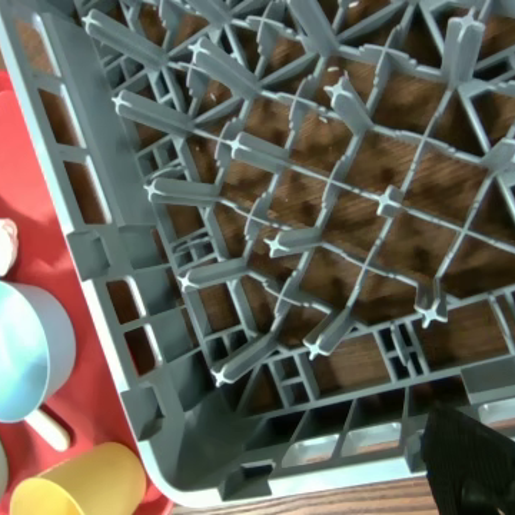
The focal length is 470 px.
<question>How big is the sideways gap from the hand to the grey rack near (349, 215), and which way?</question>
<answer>9.0 cm right</answer>
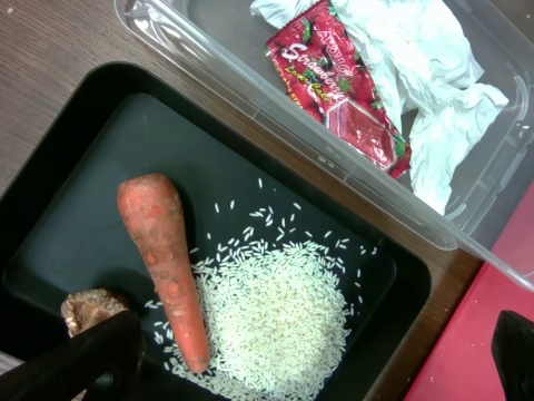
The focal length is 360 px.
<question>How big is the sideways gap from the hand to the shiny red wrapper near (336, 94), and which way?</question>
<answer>1.2 cm right</answer>
